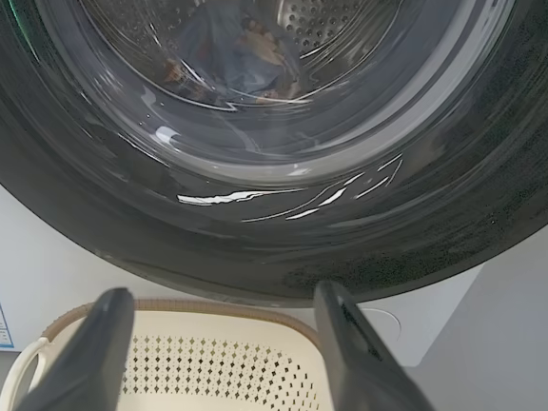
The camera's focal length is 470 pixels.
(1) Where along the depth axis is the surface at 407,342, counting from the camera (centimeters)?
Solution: about 58.4 centimeters
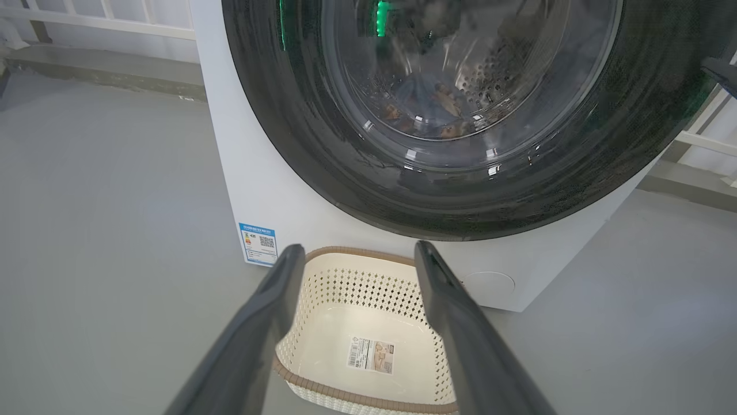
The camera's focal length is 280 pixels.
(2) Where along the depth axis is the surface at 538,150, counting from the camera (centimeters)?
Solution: about 33.5 centimeters
